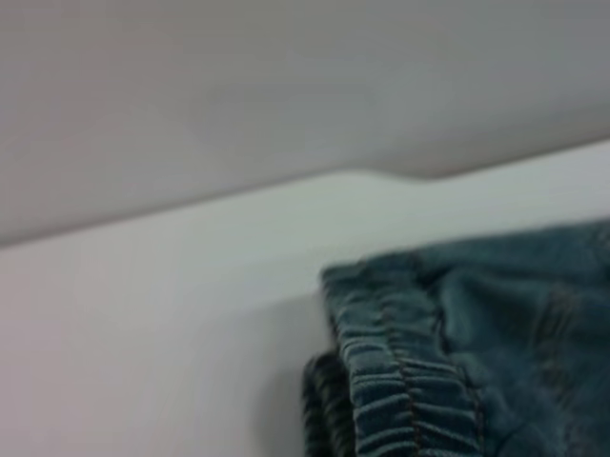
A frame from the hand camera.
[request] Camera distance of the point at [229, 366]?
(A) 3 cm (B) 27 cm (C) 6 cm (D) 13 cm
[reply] B
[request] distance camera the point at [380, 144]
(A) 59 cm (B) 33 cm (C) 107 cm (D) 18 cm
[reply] B
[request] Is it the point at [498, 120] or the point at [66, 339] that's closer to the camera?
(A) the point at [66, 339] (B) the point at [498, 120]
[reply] A
